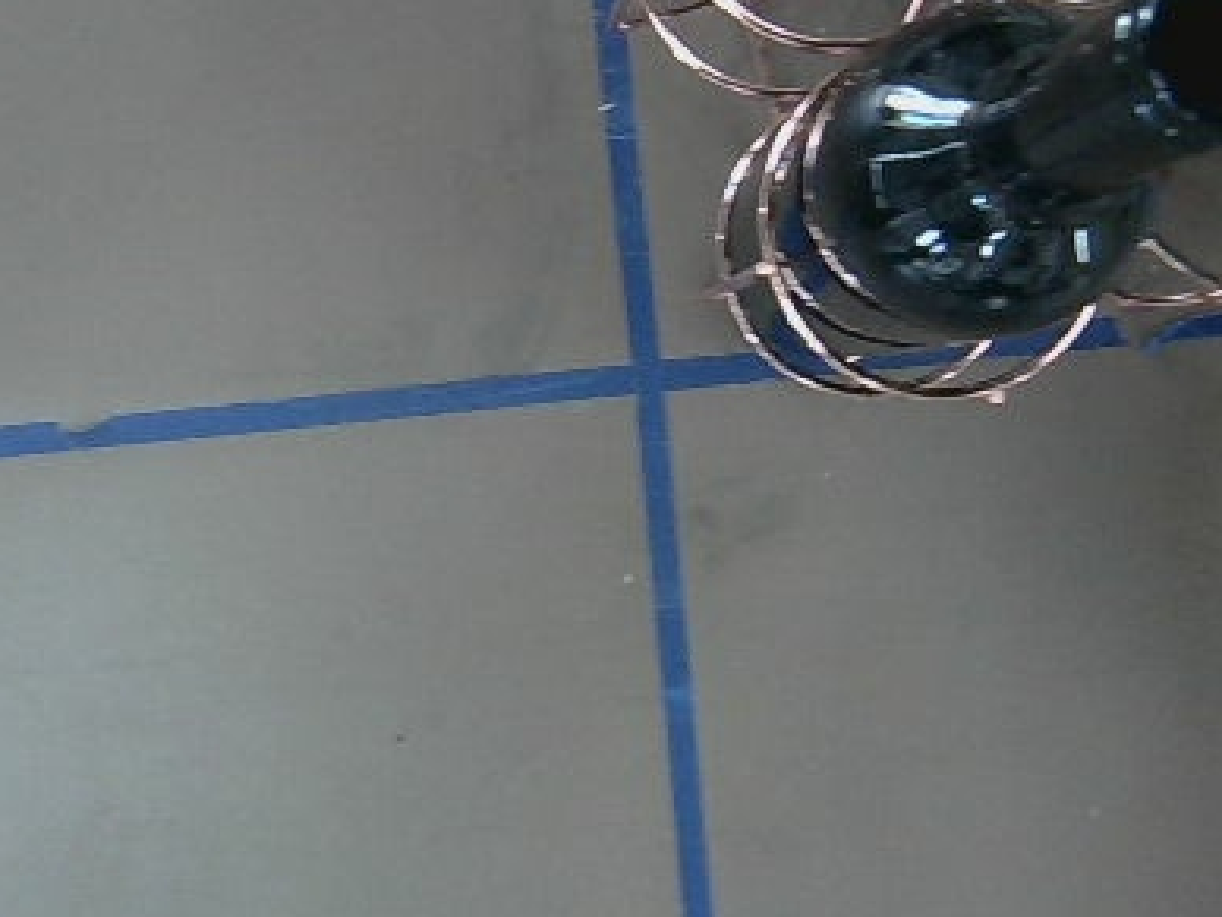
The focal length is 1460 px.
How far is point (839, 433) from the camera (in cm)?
47.0
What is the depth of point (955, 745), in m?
0.477
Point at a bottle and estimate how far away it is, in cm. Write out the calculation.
Position in the image: (993, 149)
Edge pixels: (1034, 8), (1096, 294)
Size in pixels = √((1096 - 1034)² + (294 - 8)²) = 293 px
True size ≈ 6.1 cm
Distance = focal length × true size / size in pixels = 1460 × 6.1 / 293 = 30.4 cm
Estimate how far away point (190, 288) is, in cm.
46.4
